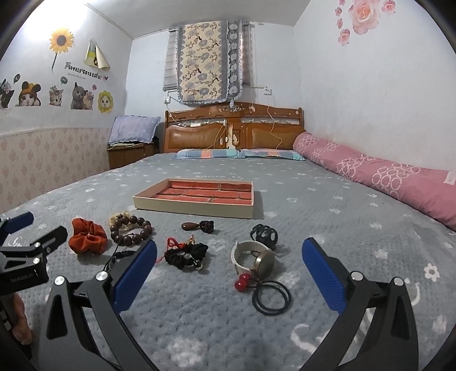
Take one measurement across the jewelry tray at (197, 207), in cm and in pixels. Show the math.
True size ≈ 35.7 cm
Opposite edges: (136, 194), (254, 200)
Size in the image = √((254 - 136)² + (200 - 194)²) = 118 px
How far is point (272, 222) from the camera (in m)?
0.392
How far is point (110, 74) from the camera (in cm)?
158.4
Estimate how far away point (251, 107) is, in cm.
204.5
